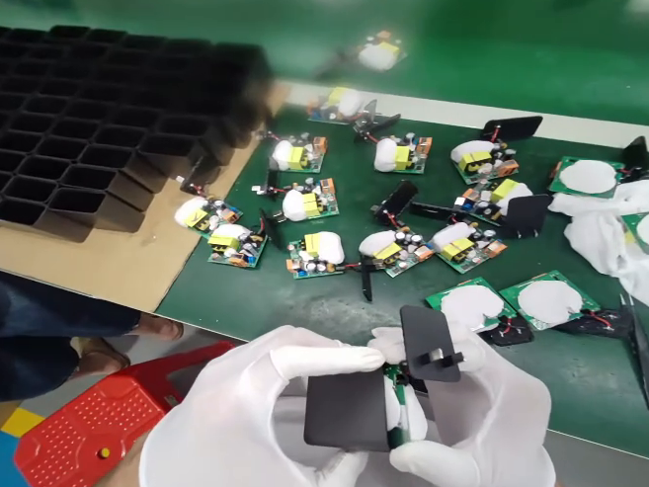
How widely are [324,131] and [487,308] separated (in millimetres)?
297

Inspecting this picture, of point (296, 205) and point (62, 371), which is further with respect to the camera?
point (62, 371)

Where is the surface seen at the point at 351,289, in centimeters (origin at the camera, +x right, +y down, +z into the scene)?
(2.5, 5.8, 29.9)

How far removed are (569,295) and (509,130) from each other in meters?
0.235

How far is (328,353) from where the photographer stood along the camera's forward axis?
150mm

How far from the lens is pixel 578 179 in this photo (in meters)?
0.302

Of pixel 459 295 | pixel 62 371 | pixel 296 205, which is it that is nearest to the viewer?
pixel 459 295

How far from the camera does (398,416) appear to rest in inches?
5.79

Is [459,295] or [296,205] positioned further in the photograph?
[296,205]

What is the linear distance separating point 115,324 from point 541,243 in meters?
0.896

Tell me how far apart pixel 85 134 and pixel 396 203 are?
32.2 cm

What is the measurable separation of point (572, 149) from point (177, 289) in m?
0.436

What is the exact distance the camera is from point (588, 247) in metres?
0.282

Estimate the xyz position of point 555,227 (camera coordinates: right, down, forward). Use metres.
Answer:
(0.213, -0.018, 0.305)

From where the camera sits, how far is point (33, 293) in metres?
0.589

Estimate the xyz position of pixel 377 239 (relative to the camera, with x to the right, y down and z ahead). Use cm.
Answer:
(4.8, -0.3, 29.8)

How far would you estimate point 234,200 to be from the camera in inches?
14.32

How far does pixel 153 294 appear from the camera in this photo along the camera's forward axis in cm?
32.2

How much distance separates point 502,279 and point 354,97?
0.294 metres

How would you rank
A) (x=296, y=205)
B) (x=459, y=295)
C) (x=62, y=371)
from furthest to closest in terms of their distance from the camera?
(x=62, y=371), (x=296, y=205), (x=459, y=295)

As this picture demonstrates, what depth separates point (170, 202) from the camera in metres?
0.369

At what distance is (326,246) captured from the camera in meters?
0.299
